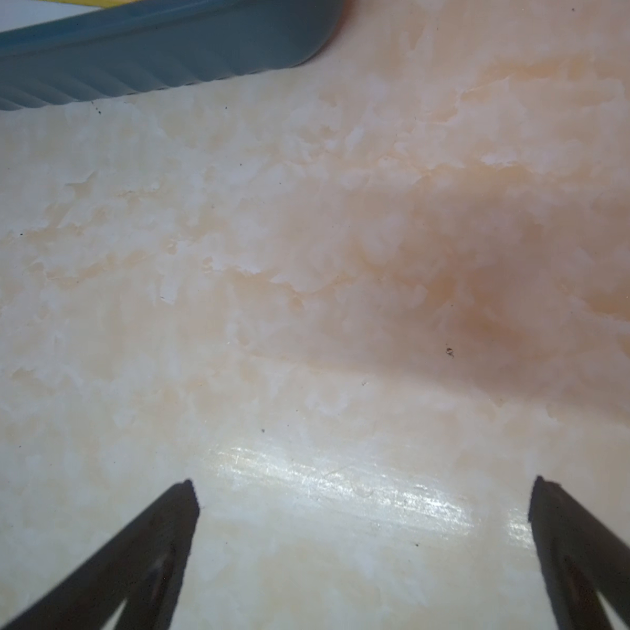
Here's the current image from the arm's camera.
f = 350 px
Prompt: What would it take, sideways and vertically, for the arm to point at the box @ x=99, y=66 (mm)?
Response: 146 to the left / 113 up

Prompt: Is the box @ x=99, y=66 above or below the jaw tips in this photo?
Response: above

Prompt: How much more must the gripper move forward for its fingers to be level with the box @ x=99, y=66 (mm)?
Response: 169

